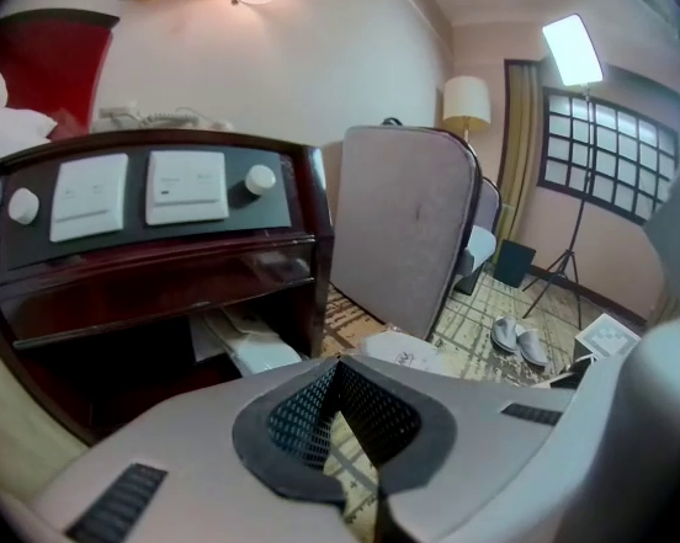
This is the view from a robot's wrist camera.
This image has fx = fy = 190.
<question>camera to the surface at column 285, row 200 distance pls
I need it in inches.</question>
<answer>9.5 inches</answer>
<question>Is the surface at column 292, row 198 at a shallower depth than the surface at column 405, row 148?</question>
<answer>Yes</answer>
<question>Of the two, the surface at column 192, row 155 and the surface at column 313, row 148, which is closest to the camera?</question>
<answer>The surface at column 192, row 155</answer>
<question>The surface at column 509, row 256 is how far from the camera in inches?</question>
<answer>45.4 inches</answer>
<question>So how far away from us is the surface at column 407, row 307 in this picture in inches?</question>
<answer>22.2 inches</answer>
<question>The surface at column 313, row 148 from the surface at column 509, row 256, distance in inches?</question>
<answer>63.8 inches</answer>
